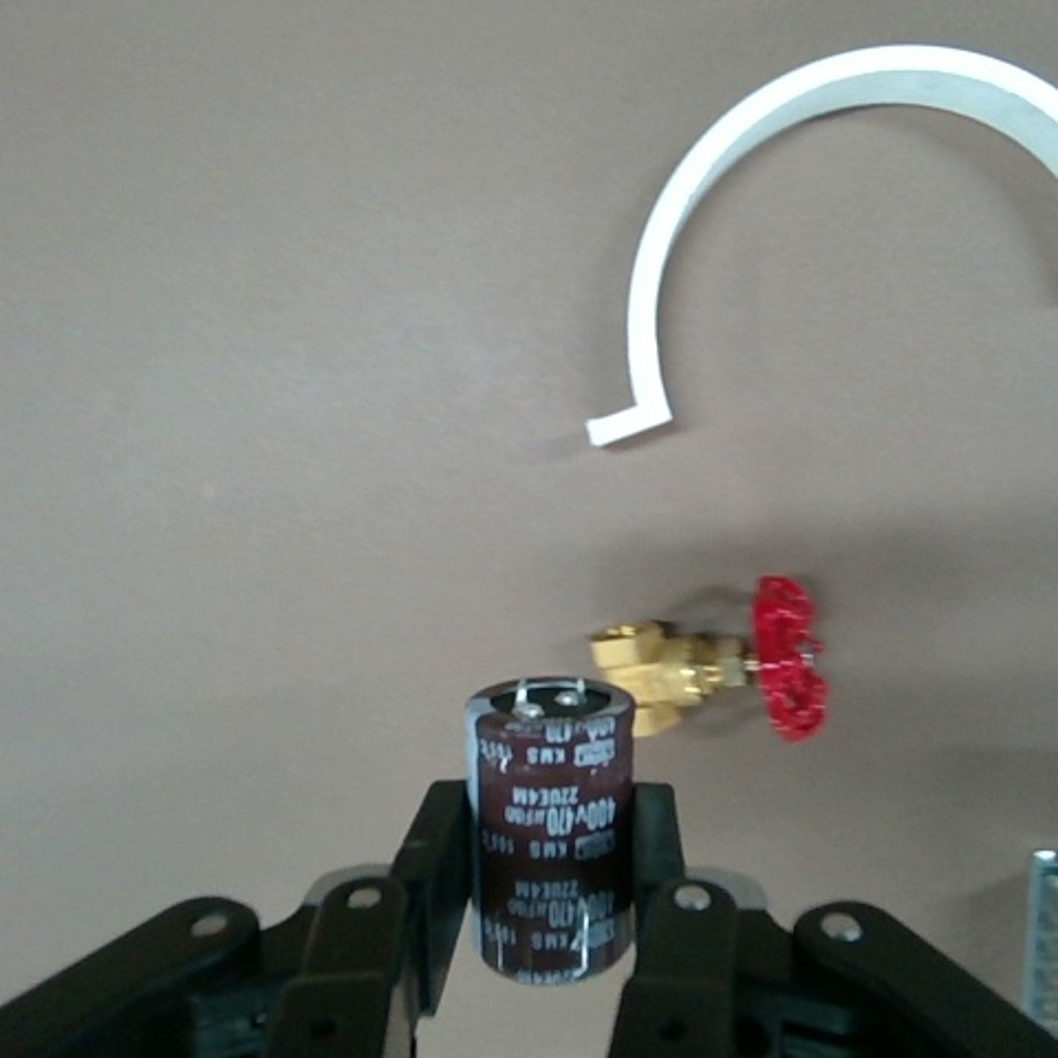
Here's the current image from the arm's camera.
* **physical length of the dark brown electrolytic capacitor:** 5.1cm
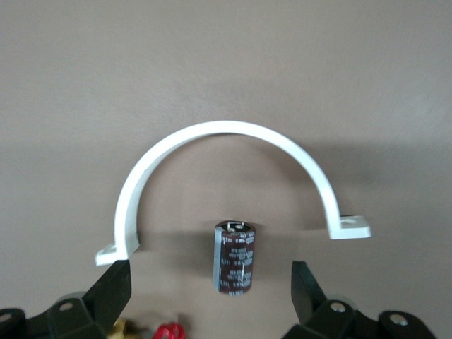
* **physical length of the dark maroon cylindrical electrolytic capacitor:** 5.3cm
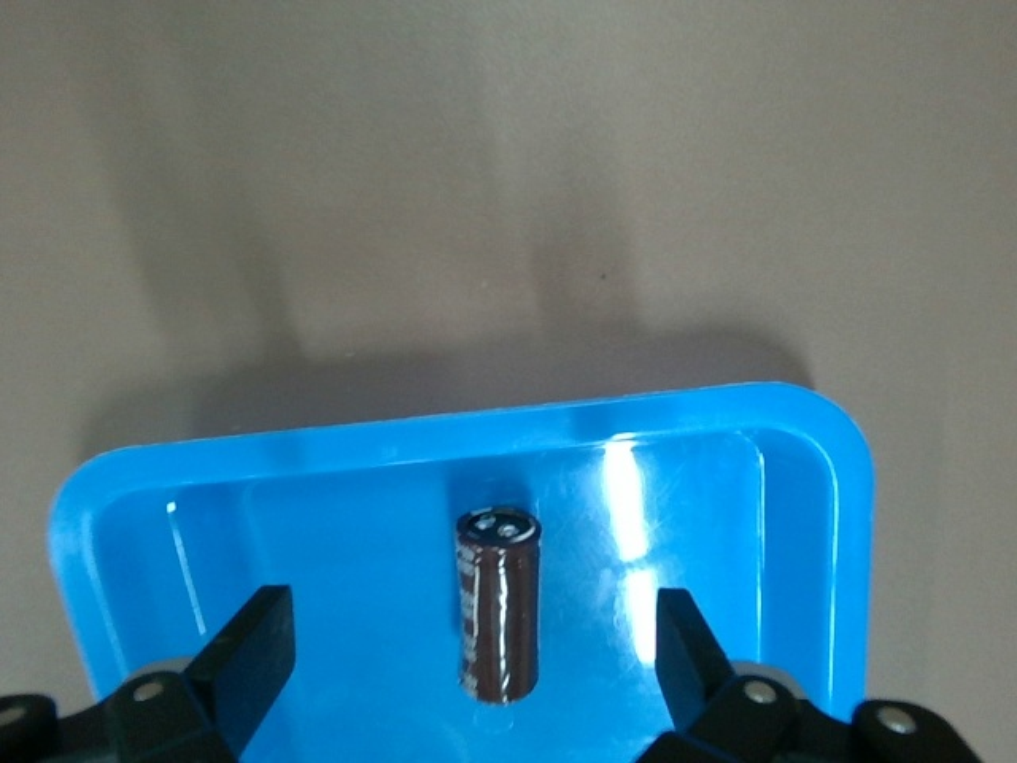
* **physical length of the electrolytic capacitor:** 6.7cm
